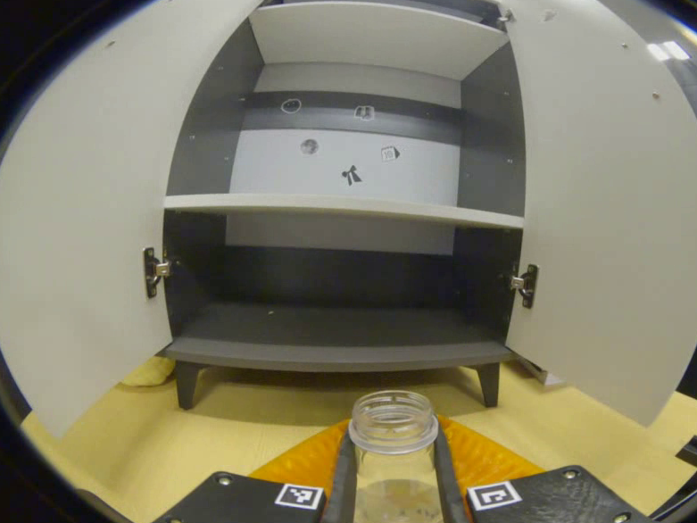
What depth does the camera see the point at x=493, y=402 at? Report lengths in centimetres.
The camera is 37.2 centimetres from the point at x=493, y=402.
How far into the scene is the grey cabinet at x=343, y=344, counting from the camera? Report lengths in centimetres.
Close to 38.2 centimetres.
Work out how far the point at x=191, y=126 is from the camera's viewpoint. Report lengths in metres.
I'd estimate 0.328 metres.
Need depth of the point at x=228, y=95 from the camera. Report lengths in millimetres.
About 418 millimetres from the camera.
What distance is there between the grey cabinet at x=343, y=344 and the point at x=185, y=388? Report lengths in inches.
approx 10.2 inches
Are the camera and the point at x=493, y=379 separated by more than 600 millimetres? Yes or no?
No
